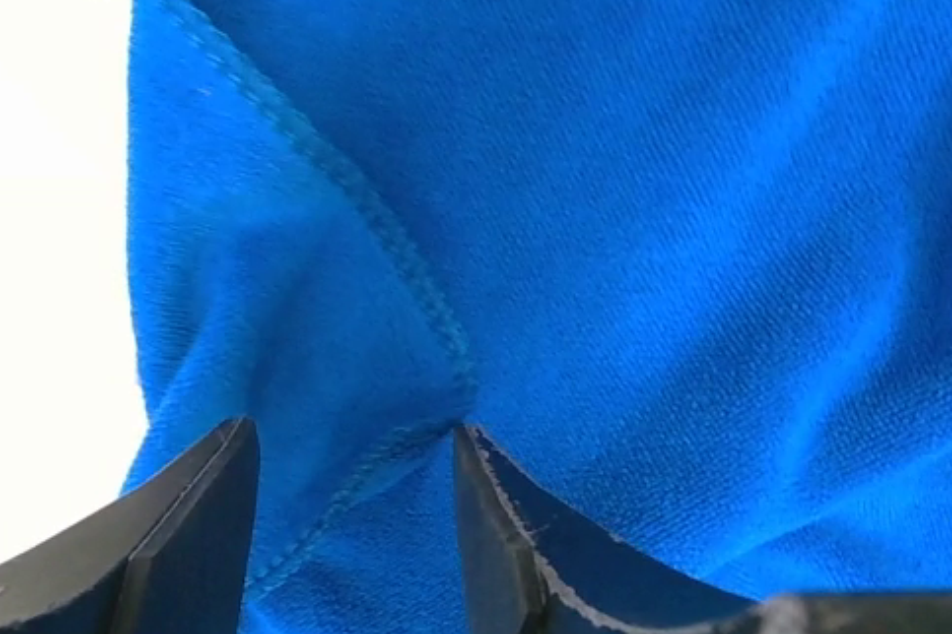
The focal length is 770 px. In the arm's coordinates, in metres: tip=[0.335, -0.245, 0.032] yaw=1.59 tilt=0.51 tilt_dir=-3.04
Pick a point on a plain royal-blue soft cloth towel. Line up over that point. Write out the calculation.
Plain royal-blue soft cloth towel: pixel (586, 142)
Spot straight below the gripper: (355, 415)
Error right in the picture ≈ 0.043 m
Error up in the picture ≈ 0.054 m
Picture right, in the arm's axes = (cos(yaw), sin(yaw)) = (cos(1.59), sin(1.59)) = (-0.019, 1.000)
Picture up, in the arm's axes = (-sin(yaw), cos(yaw)) = (-1.000, -0.019)
Move = error right × picture right + error up × picture up = 0.043 × (-0.019, 1.000) + 0.054 × (-1.000, -0.019) = (-0.055, 0.042) m
New position = tip + move = (0.335, -0.245) + (-0.055, 0.042) = (0.280, -0.203) m
Length of the move = √((-0.055)² + 0.042²) = 0.069 m
Lined up already (within 0.02 m)? 0.069 ≥ 0.02, so no
